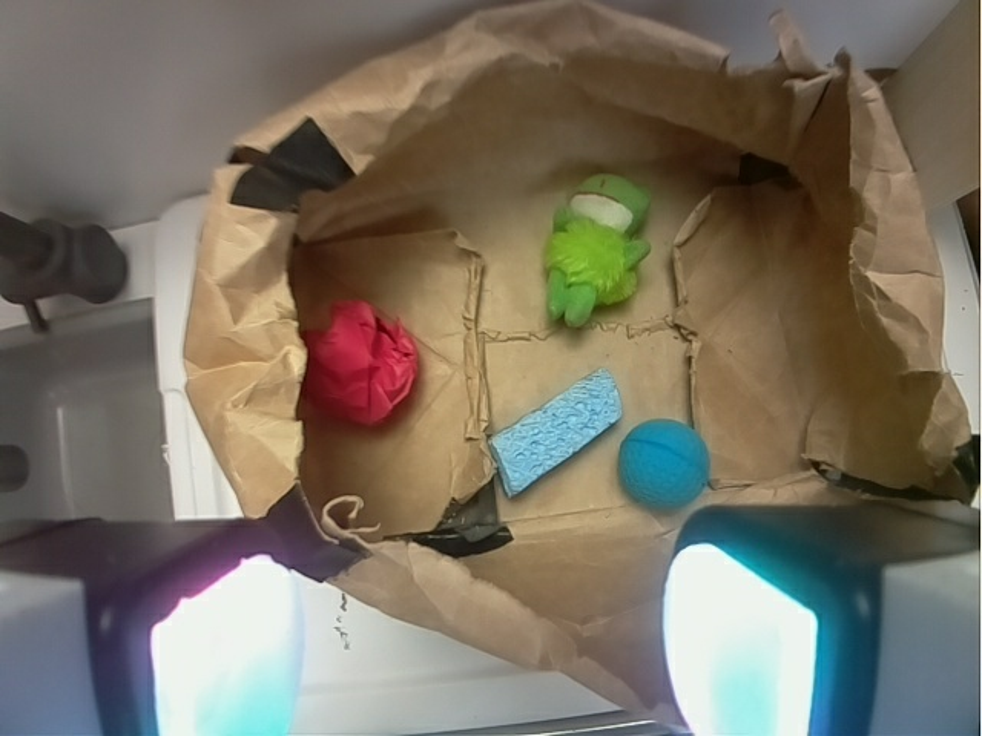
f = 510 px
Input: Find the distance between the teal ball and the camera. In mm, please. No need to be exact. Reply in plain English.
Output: Relative to the camera, the teal ball sits at a depth of 220 mm.
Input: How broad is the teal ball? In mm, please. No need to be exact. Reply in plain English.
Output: Edge to edge, the teal ball spans 38 mm.
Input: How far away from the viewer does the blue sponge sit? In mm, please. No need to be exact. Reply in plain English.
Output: The distance from the camera to the blue sponge comes out to 235 mm.
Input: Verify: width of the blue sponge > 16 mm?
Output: Yes
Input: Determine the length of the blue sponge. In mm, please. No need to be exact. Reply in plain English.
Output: Physically, the blue sponge is about 67 mm in length.
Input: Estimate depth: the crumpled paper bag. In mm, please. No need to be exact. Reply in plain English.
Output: In this image, the depth of the crumpled paper bag is roughly 162 mm.
